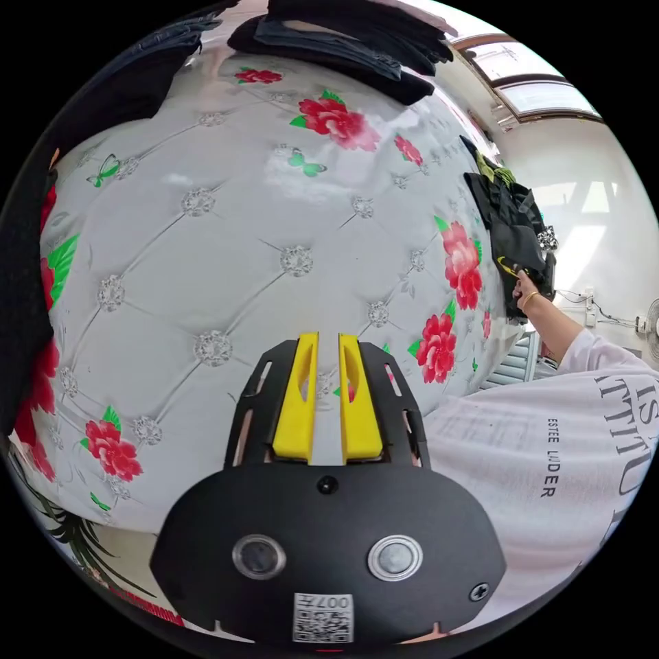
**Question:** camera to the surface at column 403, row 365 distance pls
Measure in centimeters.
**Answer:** 32.1 centimeters

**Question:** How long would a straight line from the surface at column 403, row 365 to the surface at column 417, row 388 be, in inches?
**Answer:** 2.7 inches

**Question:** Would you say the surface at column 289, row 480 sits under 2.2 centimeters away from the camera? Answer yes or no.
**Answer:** no

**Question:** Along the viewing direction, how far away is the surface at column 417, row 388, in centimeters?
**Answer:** 34.5 centimeters

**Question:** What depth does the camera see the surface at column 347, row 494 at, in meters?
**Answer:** 0.044 meters

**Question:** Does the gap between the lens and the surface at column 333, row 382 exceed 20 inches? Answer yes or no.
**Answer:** no

